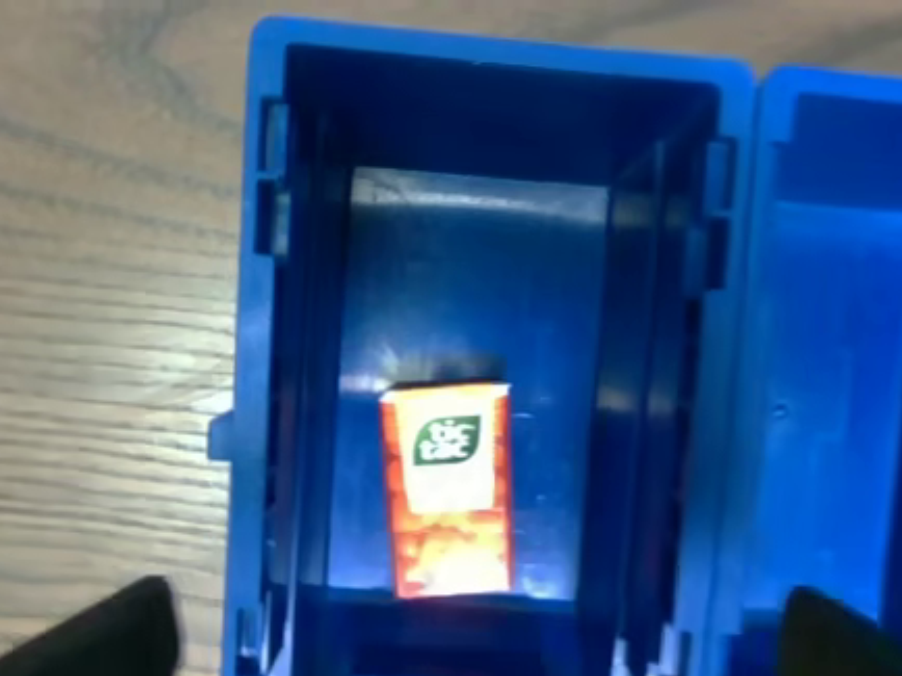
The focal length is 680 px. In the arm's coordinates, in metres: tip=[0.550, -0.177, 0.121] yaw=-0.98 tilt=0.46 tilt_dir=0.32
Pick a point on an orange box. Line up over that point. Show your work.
Orange box: at (443, 419)
Where the gripper would land: (440, 493)
Error right in the picture ~ 0.001 m
Error up in the picture ~ 0.021 m
Picture right, in the arm's axes = (cos(yaw), sin(yaw)) = (cos(-0.98), sin(-0.98)) = (0.557, -0.830)
Picture up, in the arm's axes = (-sin(yaw), cos(yaw)) = (0.830, 0.557)
Move = error right * picture right + error up * picture up = 0.001 * (0.557, -0.830) + 0.021 * (0.830, 0.557) = (0.018, 0.011) m
New position = tip + move = (0.550, -0.177) + (0.018, 0.011) = (0.568, -0.166) m
Distance to move = sqrt(0.018**2 + 0.011**2) = 0.021 m
Already lined up (within 0.02 m)? 0.021 >= 0.02, so no
